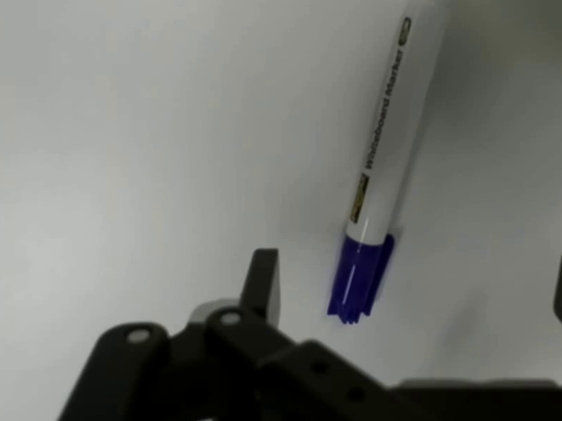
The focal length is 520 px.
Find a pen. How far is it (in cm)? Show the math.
Pixel: (398, 116)
Endpoints: (370, 136), (414, 147)
Size in pixels = sqrt((414 - 370)**2 + (147 - 136)**2) = 45 px
Actual size ~ 1.7 cm
Depth = focal length * actual size / size in pixels = 520 * 1.7 / 45 = 19.6 cm
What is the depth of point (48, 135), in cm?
20.0
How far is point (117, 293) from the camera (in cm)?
22.8
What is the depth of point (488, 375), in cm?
24.3
